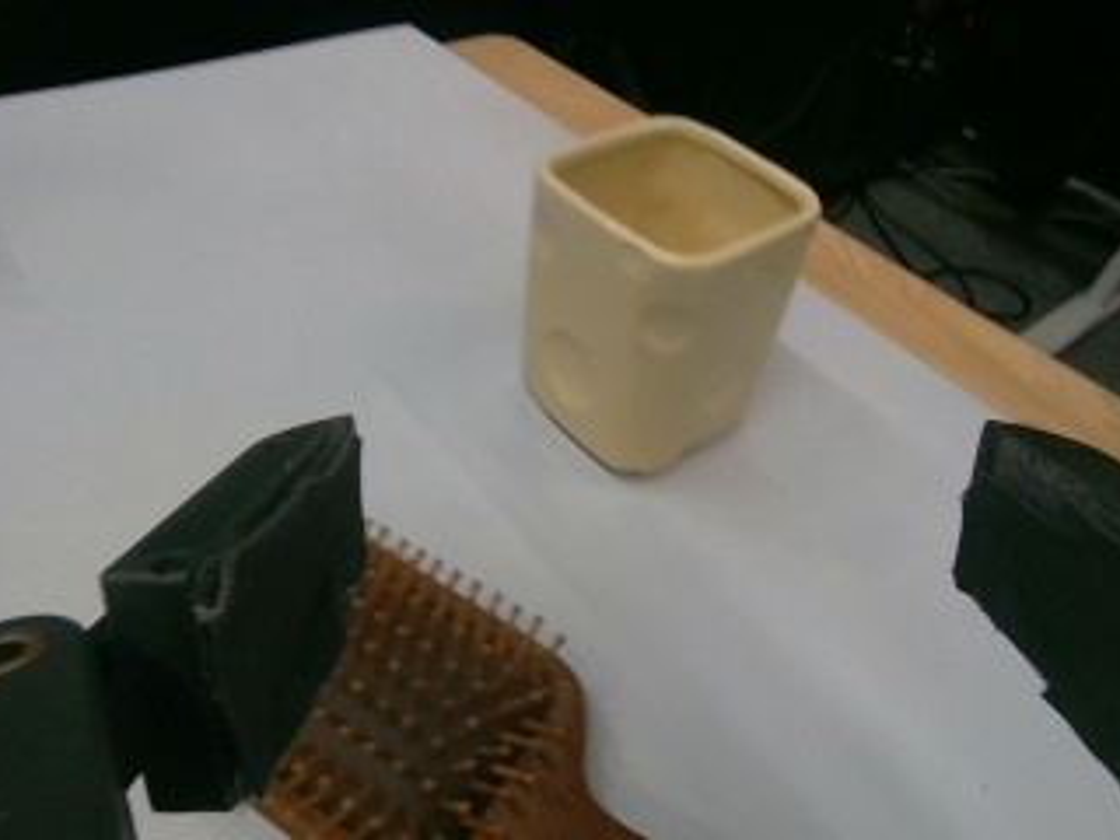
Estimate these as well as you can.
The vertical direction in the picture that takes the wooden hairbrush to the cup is up.
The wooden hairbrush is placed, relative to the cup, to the left in this shot.
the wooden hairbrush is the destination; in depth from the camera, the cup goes closer
